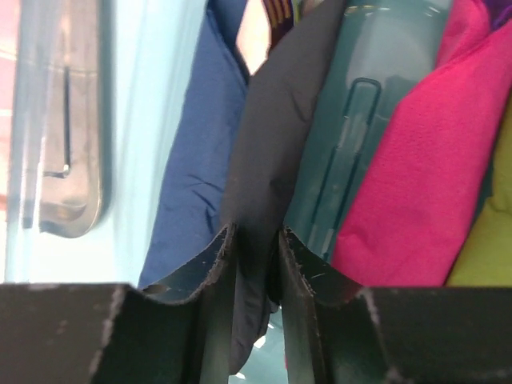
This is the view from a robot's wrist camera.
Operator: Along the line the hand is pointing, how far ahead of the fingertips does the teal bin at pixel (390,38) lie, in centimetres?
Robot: Estimated 5.8 cm.
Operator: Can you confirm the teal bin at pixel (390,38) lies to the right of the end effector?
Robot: Yes.
